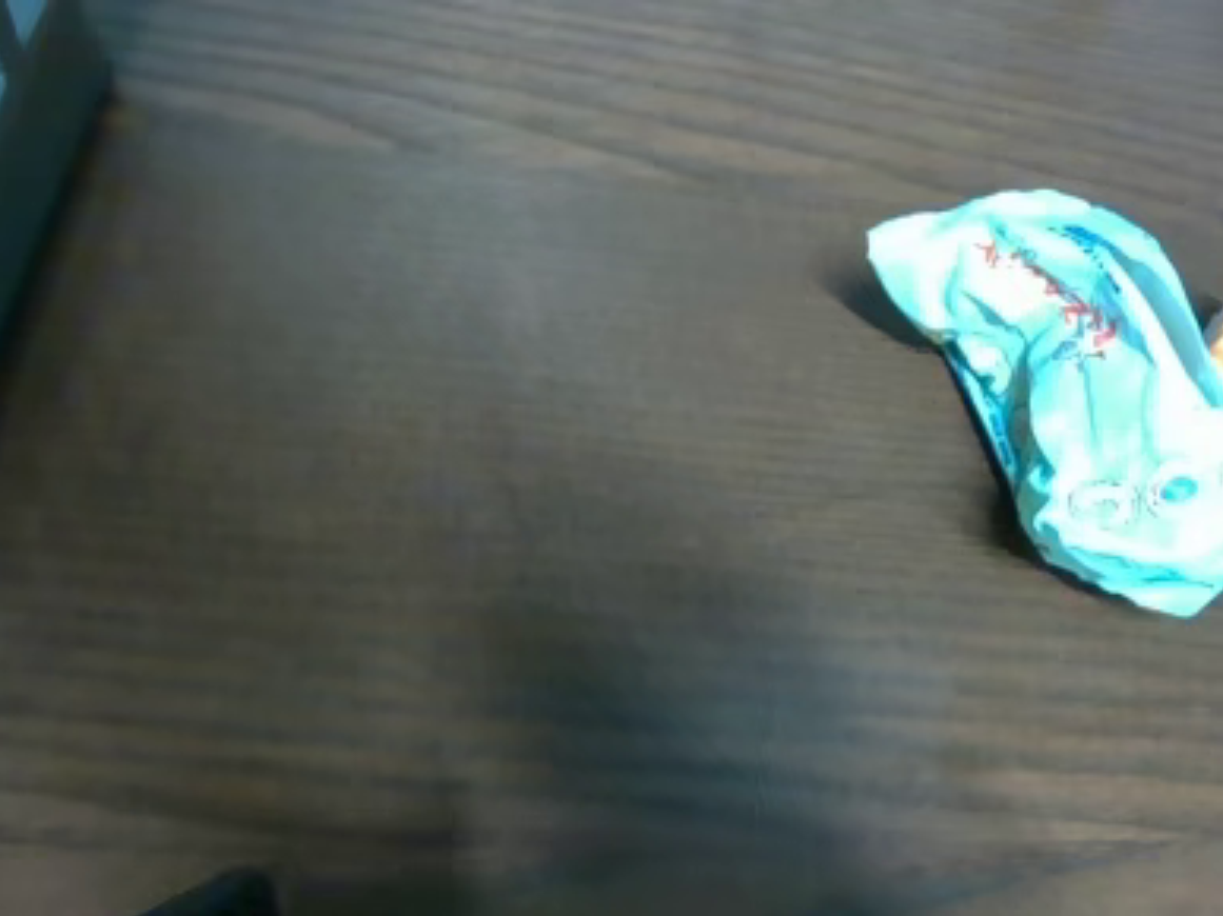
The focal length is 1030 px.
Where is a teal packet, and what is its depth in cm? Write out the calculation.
Pixel: (1031, 282)
Opposite edges: (984, 201), (1213, 594)
Size in pixels = sqrt((1213 - 984)^2 + (594 - 201)^2) = 455 px
True size ≈ 10.1 cm
Distance = focal length * true size / size in pixels = 1030 * 10.1 / 455 = 22.9 cm
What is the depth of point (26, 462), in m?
0.197
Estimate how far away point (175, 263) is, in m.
0.227
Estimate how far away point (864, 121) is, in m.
0.299
